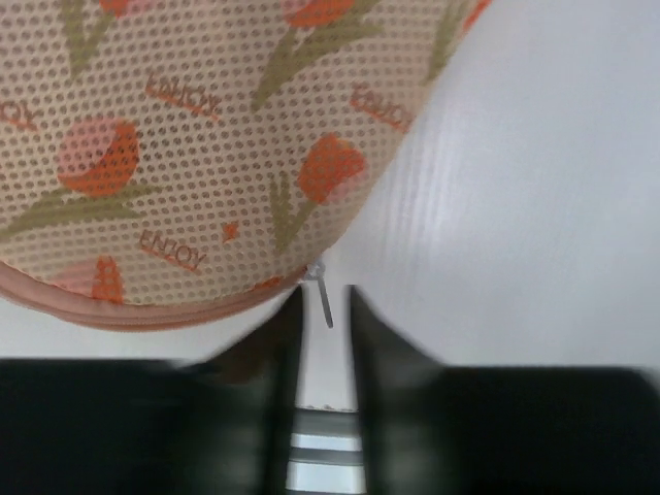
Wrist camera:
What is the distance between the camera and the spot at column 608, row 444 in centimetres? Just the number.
3.0
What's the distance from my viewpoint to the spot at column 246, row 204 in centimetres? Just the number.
12.5
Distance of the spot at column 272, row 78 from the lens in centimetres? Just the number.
11.7
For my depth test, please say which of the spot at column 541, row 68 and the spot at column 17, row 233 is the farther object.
spot at column 541, row 68
